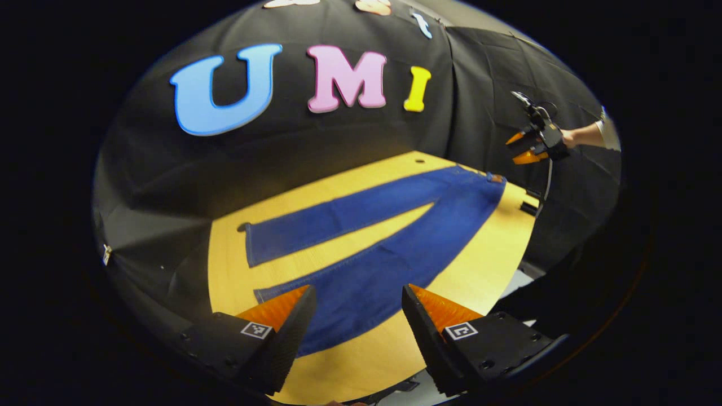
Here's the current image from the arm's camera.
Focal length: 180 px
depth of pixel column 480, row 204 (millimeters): 506
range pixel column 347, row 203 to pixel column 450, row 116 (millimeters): 894
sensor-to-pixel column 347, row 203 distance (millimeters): 557
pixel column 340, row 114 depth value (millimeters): 551
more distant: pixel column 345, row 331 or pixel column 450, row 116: pixel column 450, row 116
